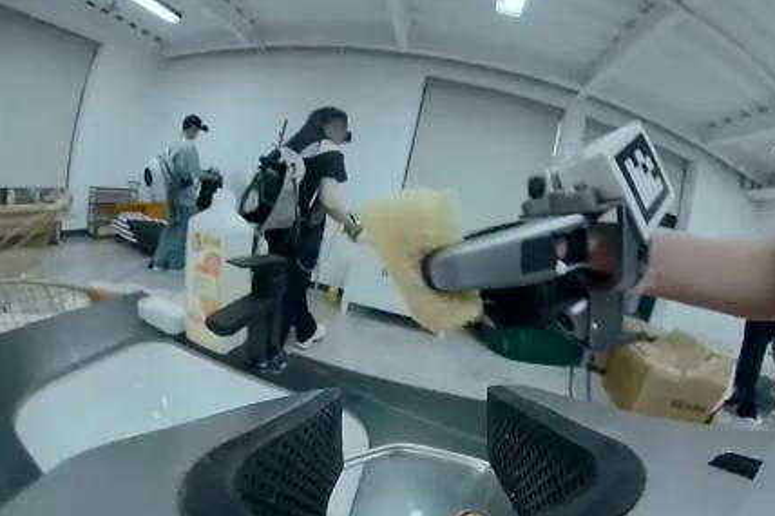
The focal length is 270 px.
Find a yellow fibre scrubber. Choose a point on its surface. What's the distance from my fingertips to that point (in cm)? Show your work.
Where the fingertips would meet: pixel (431, 381), depth ≈ 11.0 cm
Yellow fibre scrubber: pixel (413, 223), depth ≈ 15.3 cm
Forward = object depth − fingertip depth = 15.3 − 11.0 = 4.3 cm
Right of the fingertips ≈ -0.8 cm
Down from the fingertips ≈ -7.1 cm
Straight-line distance = √(forward² + right² + down²) = √(4.3² + (-0.8)² + (-7.1)²) = 8.3 cm
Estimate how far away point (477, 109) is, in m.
2.87
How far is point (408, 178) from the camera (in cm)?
300.8
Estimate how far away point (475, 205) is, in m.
2.99
